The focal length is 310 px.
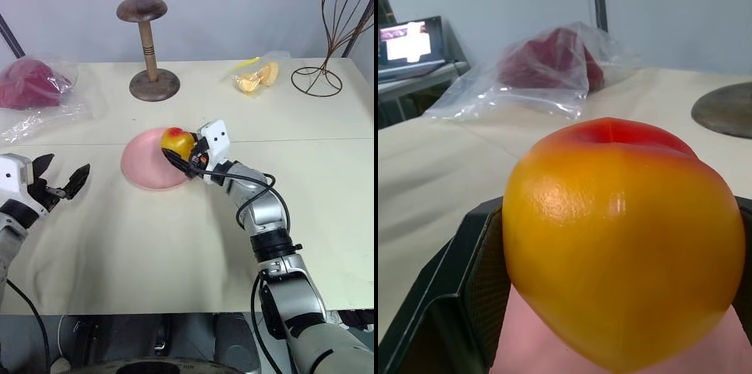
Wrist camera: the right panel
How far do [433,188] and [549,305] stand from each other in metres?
0.316

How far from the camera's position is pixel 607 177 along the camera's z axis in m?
0.065

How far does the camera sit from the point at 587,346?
0.234 ft

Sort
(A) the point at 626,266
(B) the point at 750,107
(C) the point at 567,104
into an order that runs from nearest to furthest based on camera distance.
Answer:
(A) the point at 626,266 → (B) the point at 750,107 → (C) the point at 567,104

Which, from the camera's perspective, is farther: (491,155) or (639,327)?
(491,155)

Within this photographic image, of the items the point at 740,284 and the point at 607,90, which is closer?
the point at 740,284

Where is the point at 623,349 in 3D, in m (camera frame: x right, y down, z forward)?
(0.013, 0.036, 0.067)

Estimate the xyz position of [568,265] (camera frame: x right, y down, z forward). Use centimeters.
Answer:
(0.1, 1.6, 6.4)

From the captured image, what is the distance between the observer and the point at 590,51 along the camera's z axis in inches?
22.11

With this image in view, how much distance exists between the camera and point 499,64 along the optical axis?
485mm

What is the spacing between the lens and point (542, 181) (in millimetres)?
70

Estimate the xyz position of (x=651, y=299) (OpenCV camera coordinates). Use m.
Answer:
(0.018, 0.023, 0.063)

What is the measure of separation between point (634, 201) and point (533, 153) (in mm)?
32

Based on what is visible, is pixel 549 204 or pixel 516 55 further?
pixel 516 55

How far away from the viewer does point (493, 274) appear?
7.2cm

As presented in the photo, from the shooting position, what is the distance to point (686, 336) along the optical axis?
0.069 metres

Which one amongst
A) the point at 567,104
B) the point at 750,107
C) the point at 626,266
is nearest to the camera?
the point at 626,266

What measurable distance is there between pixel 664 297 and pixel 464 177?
0.325m

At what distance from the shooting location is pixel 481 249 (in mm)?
68

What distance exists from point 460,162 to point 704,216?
1.226 ft

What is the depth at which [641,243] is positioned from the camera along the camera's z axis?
2.42 inches
